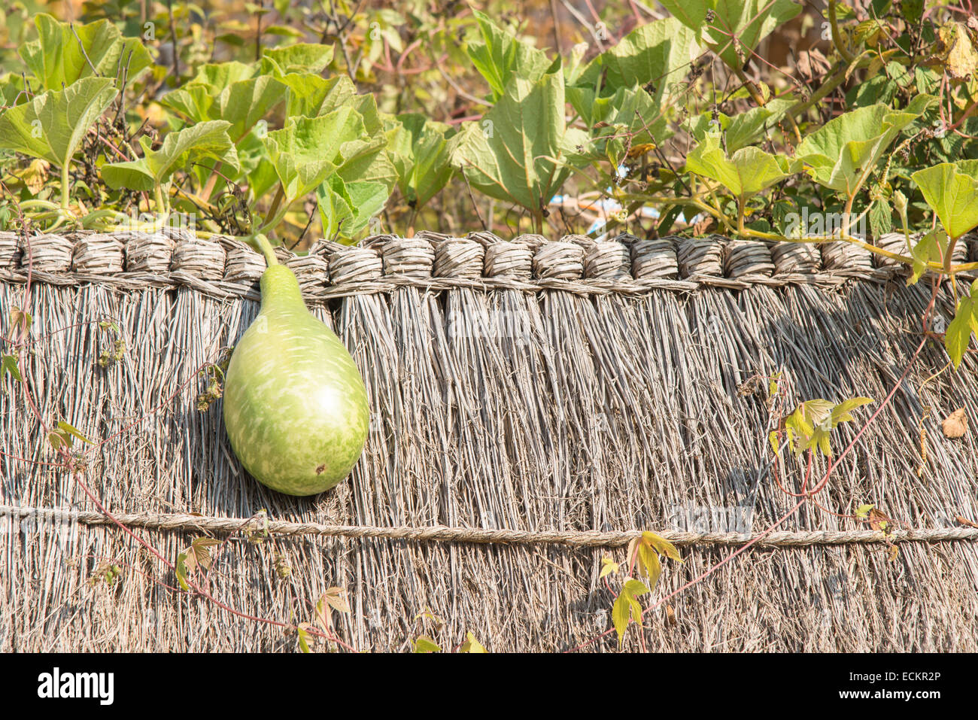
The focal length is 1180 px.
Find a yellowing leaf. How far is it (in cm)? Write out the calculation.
Position in the image: (627, 606)
Edge pixels: (618, 645), (636, 580)
Apparent size = √((636 - 618)² + (645 - 580)²) = 67 px
Real size ≈ 7.2 cm
Depth = focal length · real size / apparent size = 1180 · 7.2 / 67 = 126.8 cm
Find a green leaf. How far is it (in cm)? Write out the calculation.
Position in the image: (517, 145)
Edge pixels: (490, 197), (554, 74)
Apparent size = √((554 - 490)² + (197 - 74)²) = 139 px
Real size ≈ 18.5 cm
Depth = focal length · real size / apparent size = 1180 · 18.5 / 139 = 157.1 cm
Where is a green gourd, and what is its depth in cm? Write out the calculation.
Position in the image: (293, 395)
Edge pixels: (263, 238), (308, 493)
Apparent size = √((308 - 263)² + (493 - 238)²) = 259 px
Real size ≈ 27.3 cm
Depth = focal length · real size / apparent size = 1180 · 27.3 / 259 = 124.4 cm
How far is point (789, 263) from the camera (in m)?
1.442
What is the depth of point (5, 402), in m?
1.323
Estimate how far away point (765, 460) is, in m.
1.367
